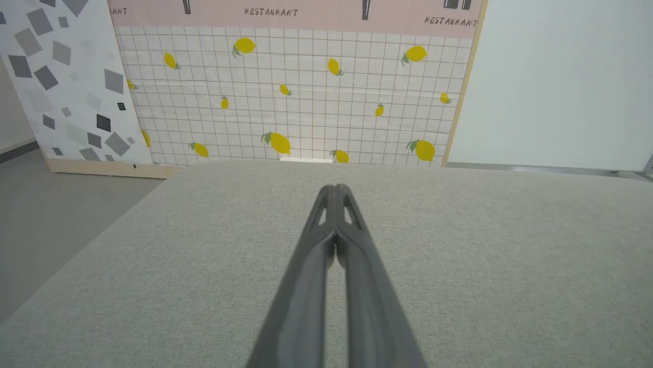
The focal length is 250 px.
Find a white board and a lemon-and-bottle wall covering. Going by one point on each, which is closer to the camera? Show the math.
White board: at (556, 111), depth ≈ 108.7 cm
Lemon-and-bottle wall covering: at (307, 78), depth ≈ 89.4 cm
Depths: 89.4 < 108.7
Closer: lemon-and-bottle wall covering
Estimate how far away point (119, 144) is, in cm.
106.2
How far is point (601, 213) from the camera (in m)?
0.361
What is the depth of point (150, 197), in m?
0.403
